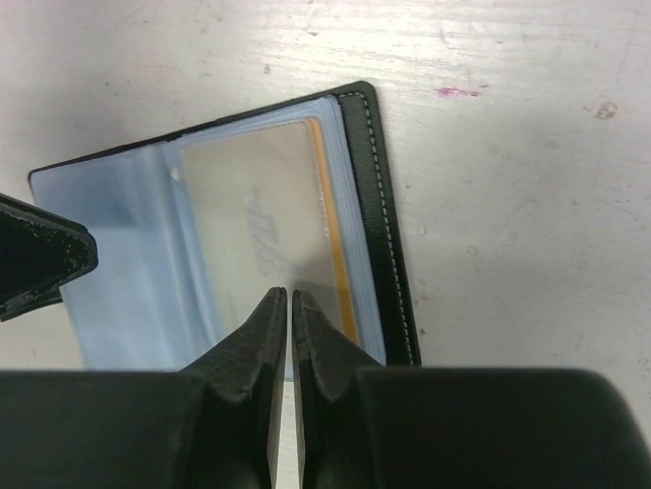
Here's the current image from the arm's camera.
Of point (172, 264) and point (466, 286), the more remote from the camera is point (172, 264).
Out of point (316, 31) and point (60, 464), the one further from the camera is point (316, 31).
The distance between the camera and point (377, 122) comes out to 0.145 metres.
The distance separating point (377, 122) and point (466, 286) is roughly 0.063 metres.
The segment joining point (504, 229) and point (482, 322) has a length of 0.033 metres.
Point (482, 322) has a depth from the camera of 0.156 metres.
The Euclidean distance from point (172, 264) to point (316, 31) measures 0.104 metres.
